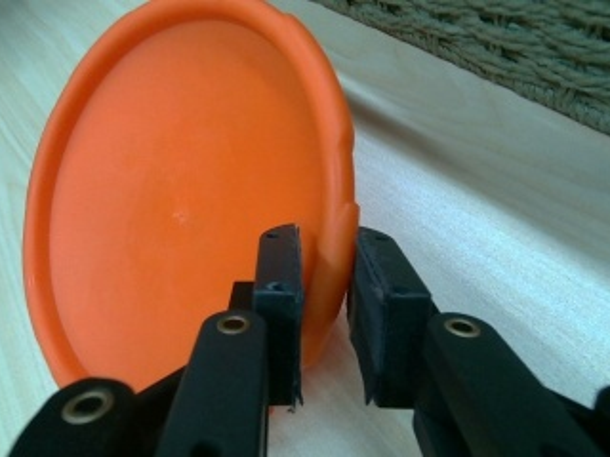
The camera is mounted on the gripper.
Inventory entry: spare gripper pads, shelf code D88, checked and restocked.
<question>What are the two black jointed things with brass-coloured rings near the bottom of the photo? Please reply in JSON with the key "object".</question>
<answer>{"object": "gripper fingers"}</answer>
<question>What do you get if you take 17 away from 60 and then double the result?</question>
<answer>You get 86, because 60 minus 17 is 43 and twice 43 is 86.</answer>
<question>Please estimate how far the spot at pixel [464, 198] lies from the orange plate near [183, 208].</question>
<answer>9.7cm</answer>
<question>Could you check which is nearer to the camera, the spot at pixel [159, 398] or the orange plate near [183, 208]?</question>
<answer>the spot at pixel [159, 398]</answer>
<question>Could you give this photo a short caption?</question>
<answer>Robot gripper pinching an orange disc</answer>
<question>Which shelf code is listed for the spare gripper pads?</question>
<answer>The spare gripper pads are listed under shelf code D88.</answer>
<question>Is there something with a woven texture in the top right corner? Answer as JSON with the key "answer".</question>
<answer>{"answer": "yes"}</answer>
